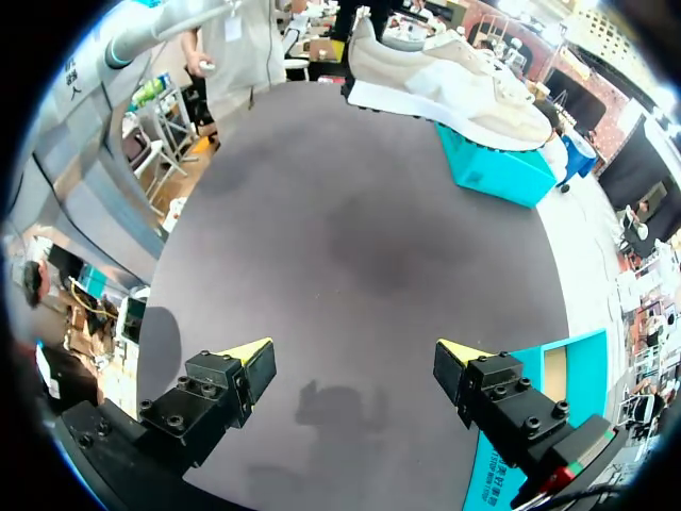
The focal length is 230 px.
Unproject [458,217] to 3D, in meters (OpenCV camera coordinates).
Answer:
(0.228, -0.098, 0.456)

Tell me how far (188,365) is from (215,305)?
30.8 centimetres

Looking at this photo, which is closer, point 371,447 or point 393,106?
point 393,106

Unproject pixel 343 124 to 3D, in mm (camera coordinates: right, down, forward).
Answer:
(-36, -404, 569)

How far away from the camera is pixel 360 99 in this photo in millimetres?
219

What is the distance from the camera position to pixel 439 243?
1.376ft

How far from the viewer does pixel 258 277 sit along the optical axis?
1.146 ft

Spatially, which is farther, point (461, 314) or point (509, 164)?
point (509, 164)

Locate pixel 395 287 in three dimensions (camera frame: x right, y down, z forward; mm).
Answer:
(66, 44, 369)

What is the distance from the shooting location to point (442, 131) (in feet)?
1.906

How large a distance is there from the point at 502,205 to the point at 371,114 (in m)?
0.491

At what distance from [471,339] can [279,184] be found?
0.486m

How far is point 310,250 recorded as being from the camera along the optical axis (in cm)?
38.1

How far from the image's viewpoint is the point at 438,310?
0.360 metres

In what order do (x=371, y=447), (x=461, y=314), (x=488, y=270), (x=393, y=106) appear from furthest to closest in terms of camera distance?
1. (x=488, y=270)
2. (x=461, y=314)
3. (x=371, y=447)
4. (x=393, y=106)

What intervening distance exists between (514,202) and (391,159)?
38.5cm

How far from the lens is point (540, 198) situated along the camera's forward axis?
477 mm

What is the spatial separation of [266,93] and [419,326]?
964 mm

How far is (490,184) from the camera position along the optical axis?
48.0cm

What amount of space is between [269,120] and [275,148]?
0.169 metres

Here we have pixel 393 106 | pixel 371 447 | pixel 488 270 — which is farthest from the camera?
pixel 488 270

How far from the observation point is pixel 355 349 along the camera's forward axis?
1.047ft

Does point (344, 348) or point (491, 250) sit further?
point (491, 250)
